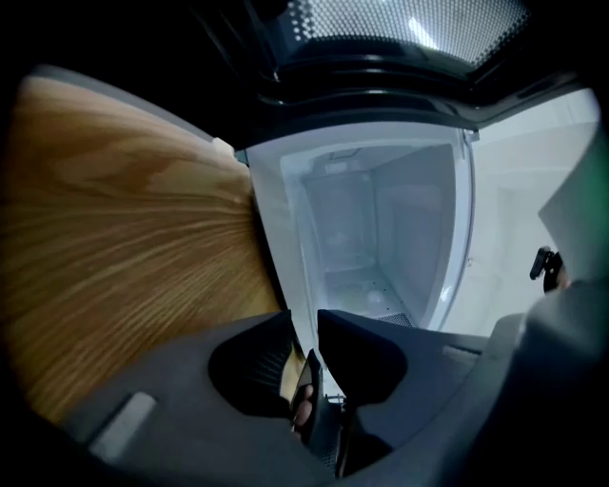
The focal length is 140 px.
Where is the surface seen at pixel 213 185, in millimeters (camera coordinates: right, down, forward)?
(-70, -43, 96)

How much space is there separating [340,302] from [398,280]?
140 millimetres

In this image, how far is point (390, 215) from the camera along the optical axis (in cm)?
28.9

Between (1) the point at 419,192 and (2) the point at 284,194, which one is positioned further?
(1) the point at 419,192

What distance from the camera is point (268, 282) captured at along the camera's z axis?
0.567ft

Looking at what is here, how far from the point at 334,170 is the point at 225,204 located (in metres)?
0.29

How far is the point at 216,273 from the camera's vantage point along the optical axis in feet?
0.30

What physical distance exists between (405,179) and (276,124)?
226mm

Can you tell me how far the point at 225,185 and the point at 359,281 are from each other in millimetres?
362

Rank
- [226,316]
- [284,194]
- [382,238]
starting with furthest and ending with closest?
[382,238]
[284,194]
[226,316]

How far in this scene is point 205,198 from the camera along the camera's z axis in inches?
3.43

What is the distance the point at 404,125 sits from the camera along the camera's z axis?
86mm

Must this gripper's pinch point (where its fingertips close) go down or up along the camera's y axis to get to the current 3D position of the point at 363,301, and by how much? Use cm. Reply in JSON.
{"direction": "down", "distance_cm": 8.3}

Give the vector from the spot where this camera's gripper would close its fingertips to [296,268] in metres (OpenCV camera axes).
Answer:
(-0.017, -0.025, 0.038)

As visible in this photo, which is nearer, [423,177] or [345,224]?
[423,177]

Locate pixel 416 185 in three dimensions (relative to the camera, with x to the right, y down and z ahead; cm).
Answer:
(16.9, -8.4, 17.8)

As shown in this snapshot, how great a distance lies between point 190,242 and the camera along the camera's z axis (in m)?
0.07

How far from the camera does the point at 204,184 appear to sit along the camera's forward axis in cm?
8.6

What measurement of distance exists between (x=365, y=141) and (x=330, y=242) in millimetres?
315

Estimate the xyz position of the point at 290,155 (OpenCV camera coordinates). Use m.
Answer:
(-0.012, -0.074, 0.113)

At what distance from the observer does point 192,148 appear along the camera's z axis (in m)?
0.07

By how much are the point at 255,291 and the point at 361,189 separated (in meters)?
0.34

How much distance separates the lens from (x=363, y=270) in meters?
0.39

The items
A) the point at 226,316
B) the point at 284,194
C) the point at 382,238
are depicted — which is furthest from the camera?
the point at 382,238

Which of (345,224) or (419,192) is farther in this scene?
(345,224)

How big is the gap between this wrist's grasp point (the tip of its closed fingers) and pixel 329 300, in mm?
242

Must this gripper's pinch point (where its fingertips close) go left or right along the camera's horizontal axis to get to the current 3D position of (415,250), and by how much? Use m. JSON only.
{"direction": "right", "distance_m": 0.179}
